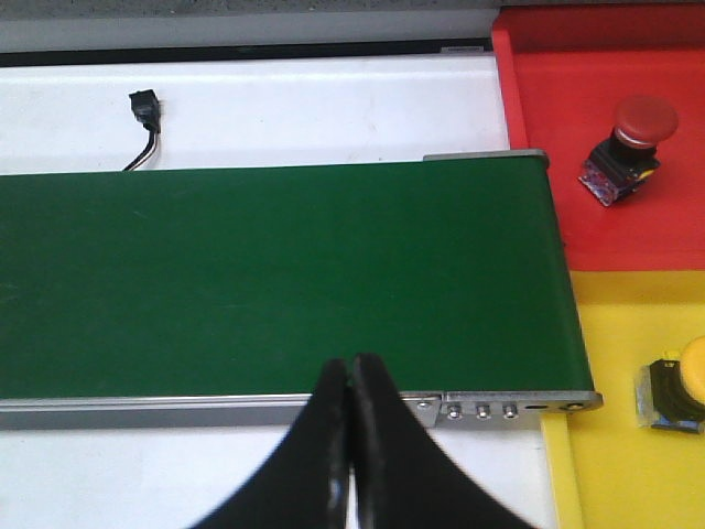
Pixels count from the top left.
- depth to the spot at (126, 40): 49.9 cm
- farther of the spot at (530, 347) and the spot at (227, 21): the spot at (227, 21)
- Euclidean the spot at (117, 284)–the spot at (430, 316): 18.2 cm
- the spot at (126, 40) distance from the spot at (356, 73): 21.2 cm
